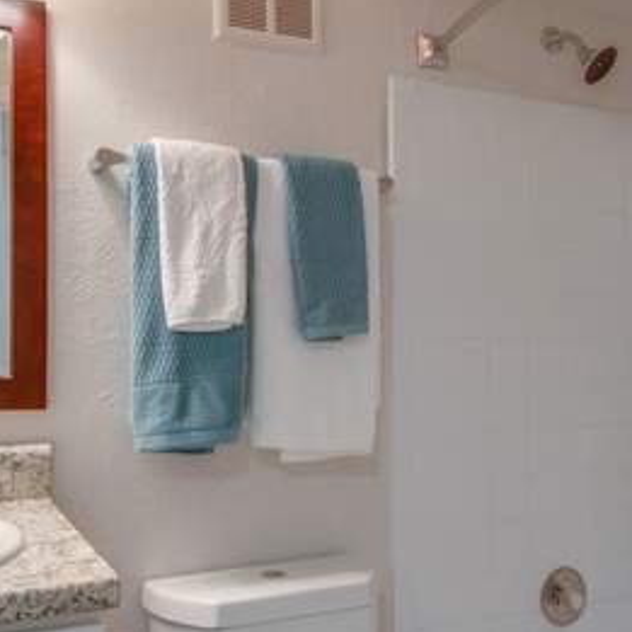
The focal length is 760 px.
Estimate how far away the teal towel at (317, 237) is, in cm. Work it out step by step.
Opposite edges: (319, 155), (337, 339)
Real span: about 36.1 cm
Apparent span = sqrt((337 - 319)^2 + (339 - 155)^2) = 185 px
Depth = focal length * real span / apparent span = 760 * 36.1 / 185 = 148.3 cm
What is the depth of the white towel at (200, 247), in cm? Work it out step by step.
Opposite edges: (197, 141), (209, 332)
Real span: about 35.0 cm
Apparent span = sqrt((209 - 197)^2 + (332 - 141)^2) = 191 px
Depth = focal length * real span / apparent span = 760 * 35.0 / 191 = 139.3 cm
